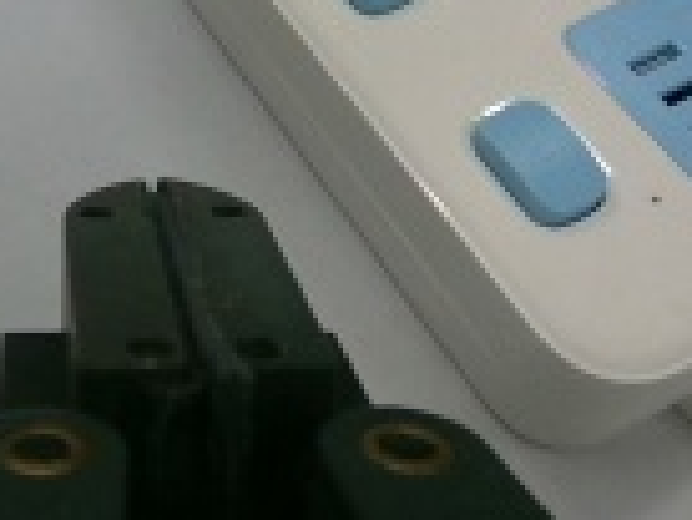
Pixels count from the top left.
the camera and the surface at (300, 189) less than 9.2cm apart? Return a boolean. false
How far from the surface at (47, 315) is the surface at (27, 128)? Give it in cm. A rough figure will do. 4cm
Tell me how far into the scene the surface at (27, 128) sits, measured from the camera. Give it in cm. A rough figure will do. 19cm
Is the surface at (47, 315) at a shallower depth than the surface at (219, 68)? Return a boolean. true
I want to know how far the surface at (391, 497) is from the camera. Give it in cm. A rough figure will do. 7cm
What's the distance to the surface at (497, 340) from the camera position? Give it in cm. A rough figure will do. 16cm
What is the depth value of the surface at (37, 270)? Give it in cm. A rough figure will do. 17cm
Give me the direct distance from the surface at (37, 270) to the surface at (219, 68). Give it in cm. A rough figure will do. 5cm
